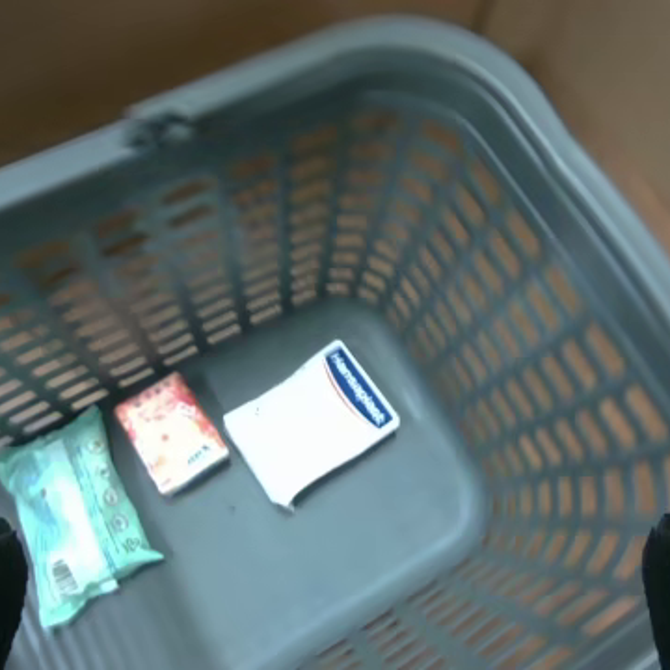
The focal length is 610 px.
If you stood behind the lens, would the teal packet @ (58, 475) be on your right compared to the red packet @ (174, 434)?
no

If columns are counted from the image's right edge, is the red packet @ (174, 434)'s column number minus the teal packet @ (58, 475)'s negative or positive?
negative

